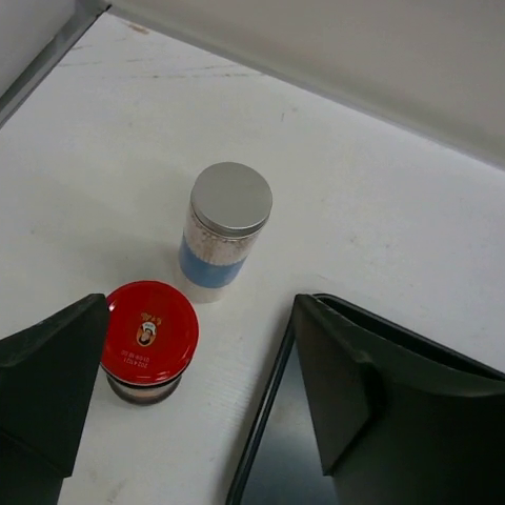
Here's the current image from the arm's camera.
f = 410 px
object width the silver-lidded jar at (230, 202) (inches) ... 2.1
camera range to the red-capped jar at (153, 328) (inches) ... 10.0
